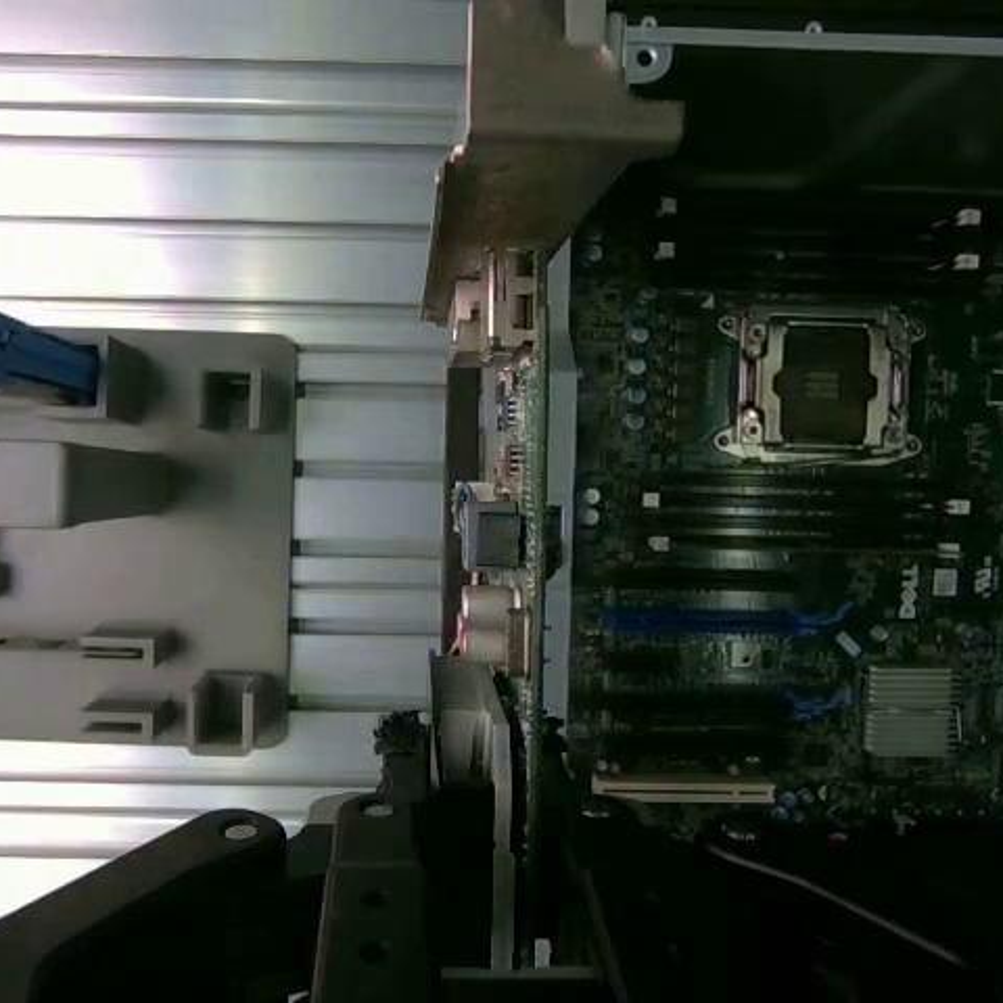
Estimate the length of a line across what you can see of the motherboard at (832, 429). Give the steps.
Actual size: about 30.6 cm
Edge pixels: (831, 824), (834, 199)
Size in the image = sqrt((834 - 831)^2 + (824 - 199)^2) = 625 px
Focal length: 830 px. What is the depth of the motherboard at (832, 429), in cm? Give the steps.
Depth = focal length * actual size / size in the image = 830 * 30.6 / 625 = 40.6 cm
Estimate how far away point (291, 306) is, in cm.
41.0
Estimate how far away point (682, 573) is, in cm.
39.8
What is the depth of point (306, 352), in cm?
41.1
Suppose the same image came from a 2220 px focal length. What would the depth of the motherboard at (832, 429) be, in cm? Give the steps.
Depth = focal length * actual size / size in the image = 2220 * 30.6 / 625 = 108.7 cm
